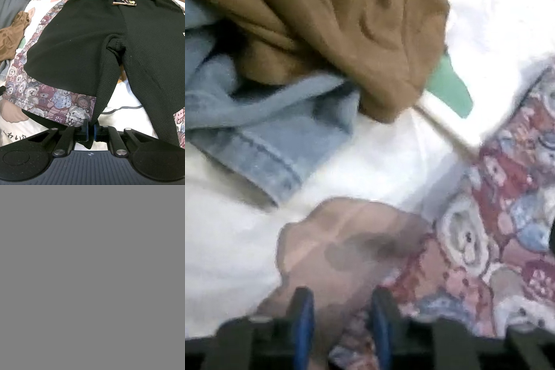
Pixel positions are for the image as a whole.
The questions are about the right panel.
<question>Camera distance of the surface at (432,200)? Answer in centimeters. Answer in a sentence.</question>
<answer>Relative to the camera, the surface at (432,200) sits at a depth of 24.1 cm.</answer>
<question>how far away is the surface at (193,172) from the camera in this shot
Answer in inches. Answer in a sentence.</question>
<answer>In camera coordinates, the surface at (193,172) has a depth of 8.7 in.</answer>
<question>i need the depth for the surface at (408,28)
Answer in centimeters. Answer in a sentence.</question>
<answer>The estimated depth of the surface at (408,28) from the camera is 30.9 cm.</answer>
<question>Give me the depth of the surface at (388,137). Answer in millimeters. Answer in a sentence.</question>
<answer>The camera sees the surface at (388,137) at a depth of 264 mm.</answer>
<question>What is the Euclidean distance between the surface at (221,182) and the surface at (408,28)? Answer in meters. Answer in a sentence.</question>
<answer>The actual distance between the surface at (221,182) and the surface at (408,28) is close to 0.178 m.</answer>
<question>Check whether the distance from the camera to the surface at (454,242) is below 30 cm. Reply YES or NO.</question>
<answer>YES</answer>
